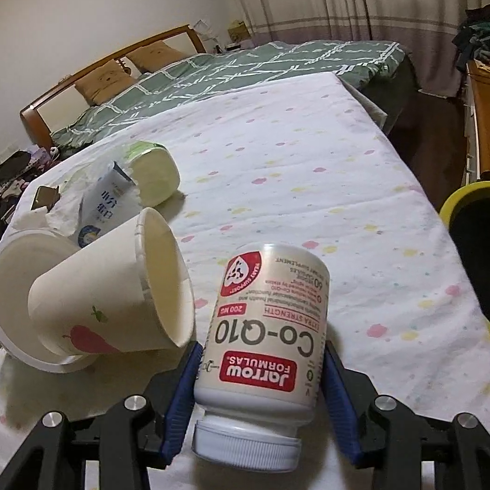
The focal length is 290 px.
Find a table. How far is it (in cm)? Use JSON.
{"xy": [355, 157], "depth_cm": 22.2}
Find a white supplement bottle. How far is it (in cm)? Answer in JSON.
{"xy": [264, 340], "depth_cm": 9.2}
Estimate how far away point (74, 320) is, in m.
0.121
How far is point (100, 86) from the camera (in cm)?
168.6
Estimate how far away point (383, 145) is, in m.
0.225
